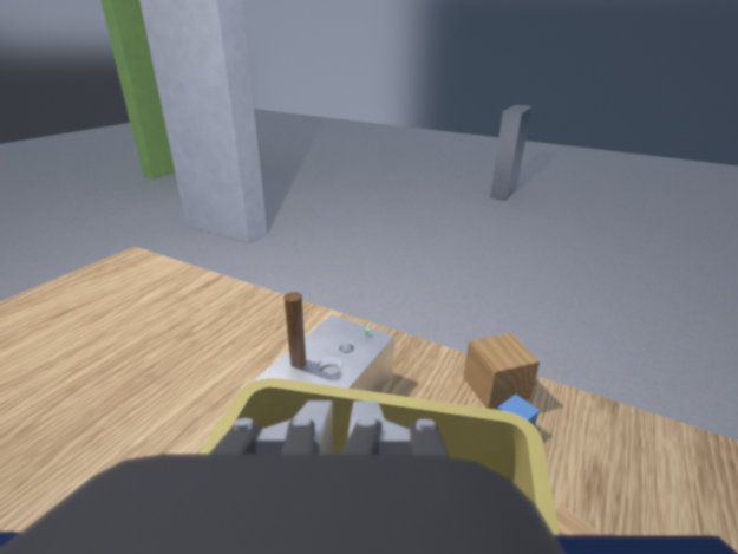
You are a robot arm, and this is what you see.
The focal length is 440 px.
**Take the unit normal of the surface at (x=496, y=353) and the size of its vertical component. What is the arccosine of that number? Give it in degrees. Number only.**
0

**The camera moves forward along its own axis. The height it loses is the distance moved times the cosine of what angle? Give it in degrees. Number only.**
61

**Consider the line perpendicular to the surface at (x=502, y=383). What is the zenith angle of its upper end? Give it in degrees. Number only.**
90

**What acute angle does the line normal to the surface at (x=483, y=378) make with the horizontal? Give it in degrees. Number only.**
0

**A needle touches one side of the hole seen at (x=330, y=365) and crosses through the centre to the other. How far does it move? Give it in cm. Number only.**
2

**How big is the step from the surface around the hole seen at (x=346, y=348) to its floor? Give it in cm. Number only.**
1

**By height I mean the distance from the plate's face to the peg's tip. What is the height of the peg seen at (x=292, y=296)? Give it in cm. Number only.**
6

